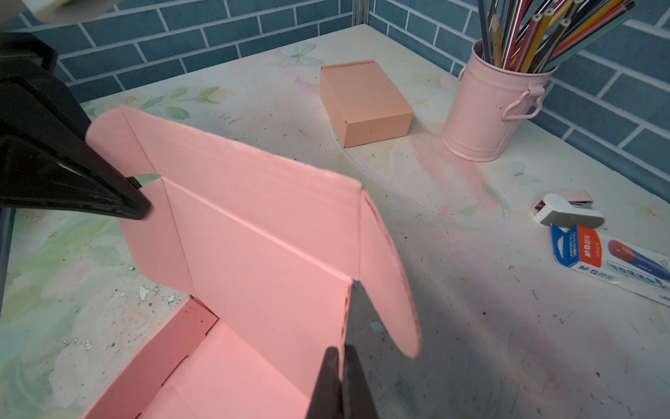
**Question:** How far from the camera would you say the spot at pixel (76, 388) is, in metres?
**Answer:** 0.208 m

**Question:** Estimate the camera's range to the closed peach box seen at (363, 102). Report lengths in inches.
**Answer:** 14.7 in

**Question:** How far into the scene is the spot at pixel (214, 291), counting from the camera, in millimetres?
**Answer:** 190 mm

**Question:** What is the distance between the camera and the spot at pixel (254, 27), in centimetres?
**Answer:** 59.2 cm

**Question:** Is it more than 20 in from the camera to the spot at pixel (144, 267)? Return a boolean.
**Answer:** false

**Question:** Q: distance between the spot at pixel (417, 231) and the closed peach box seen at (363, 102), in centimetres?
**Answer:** 19.9 cm

